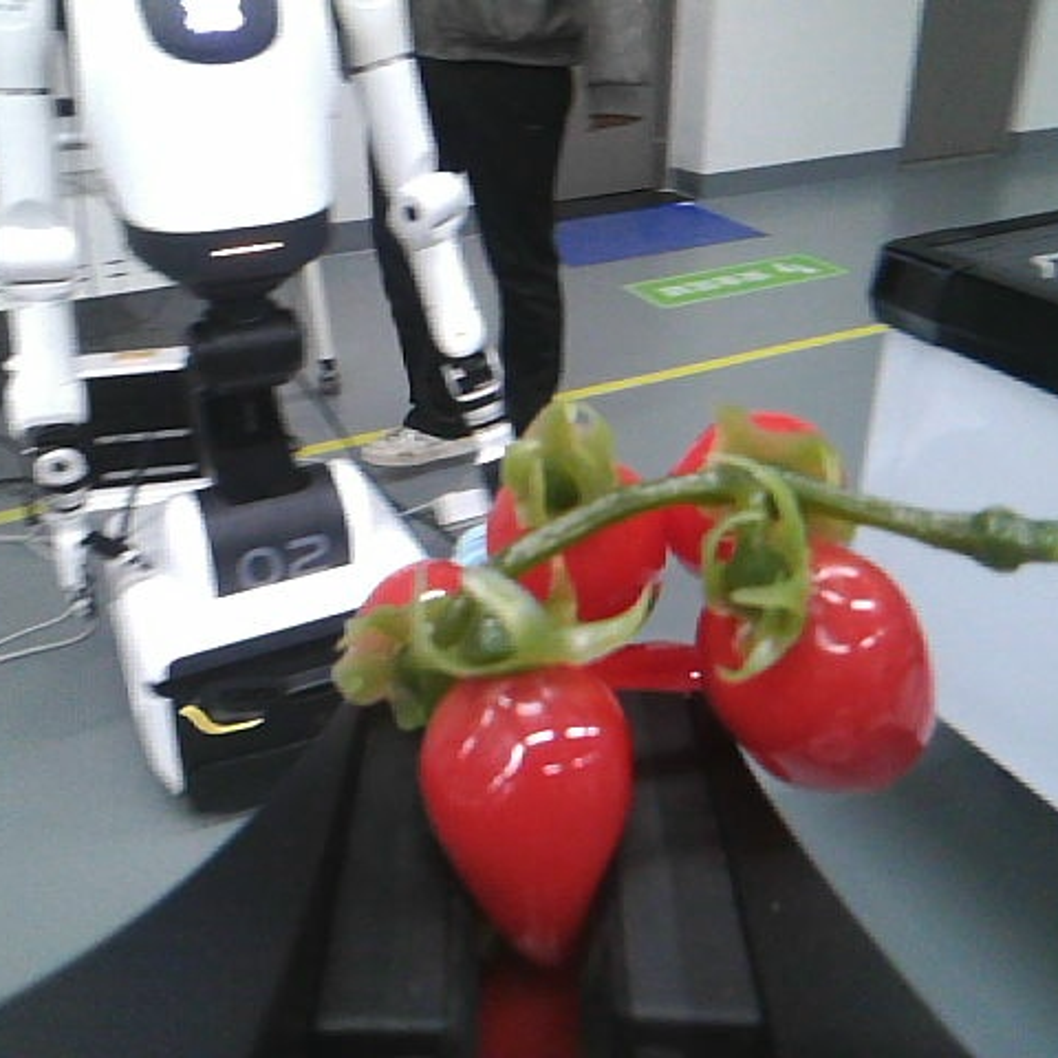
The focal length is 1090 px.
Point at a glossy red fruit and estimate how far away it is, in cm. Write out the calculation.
Location: (840, 717)
Opposite edges: (734, 733), (918, 624)
Size in the image = sqrt((918 - 734)**2 + (733 - 624)**2) = 214 px
Physical size ~ 2.1 cm
Distance = focal length * physical size / size in the image = 1090 * 2.1 / 214 = 10.7 cm
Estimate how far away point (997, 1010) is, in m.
1.35
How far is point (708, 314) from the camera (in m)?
3.70
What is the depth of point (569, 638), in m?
0.10
